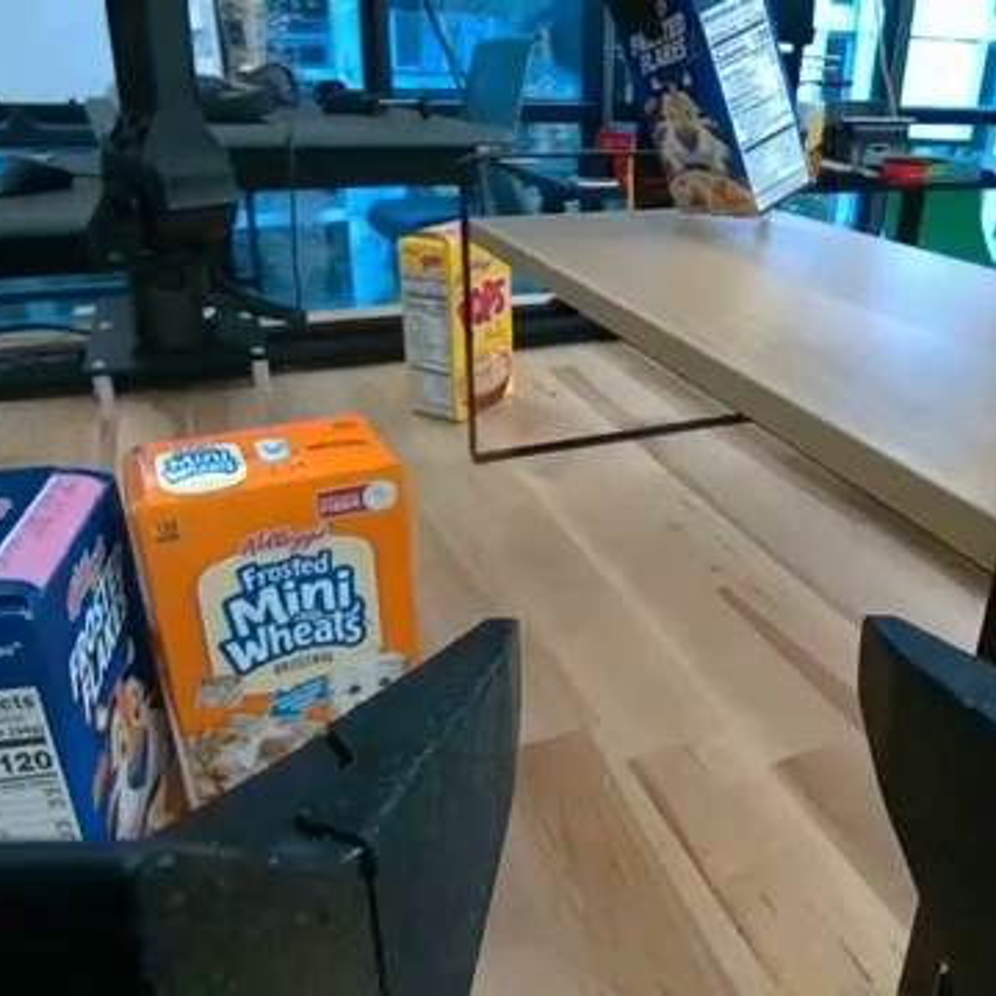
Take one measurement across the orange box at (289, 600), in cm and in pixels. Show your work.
True size ≈ 7.3 cm
Edges: (155, 628), (410, 575)
Size in the image = sqrt((410 - 155)^2 + (628 - 575)^2) = 260 px
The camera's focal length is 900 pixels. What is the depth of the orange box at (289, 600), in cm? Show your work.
Distance from the camera = focal length * true size / size in the image = 900 * 7.3 / 260 = 25.3 cm
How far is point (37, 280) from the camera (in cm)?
92.7
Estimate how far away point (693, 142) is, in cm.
46.6
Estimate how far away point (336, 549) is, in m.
0.266
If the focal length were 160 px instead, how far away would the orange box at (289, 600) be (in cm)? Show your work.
Distance from the camera = focal length * true size / size in the image = 160 * 7.3 / 260 = 4.5 cm
